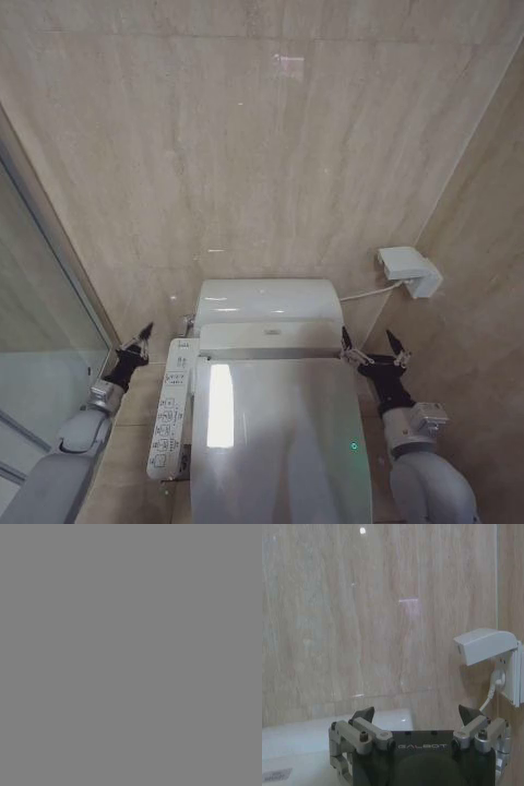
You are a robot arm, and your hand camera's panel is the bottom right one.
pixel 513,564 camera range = 35.3 centimeters
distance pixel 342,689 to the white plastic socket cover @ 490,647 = 34.8 centimeters
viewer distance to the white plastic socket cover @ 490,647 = 30.9 centimeters
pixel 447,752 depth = 12.0 centimeters
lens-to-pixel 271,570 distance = 43.5 centimeters
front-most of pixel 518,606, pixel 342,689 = Pixel 518,606
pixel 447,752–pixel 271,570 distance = 48.8 centimeters
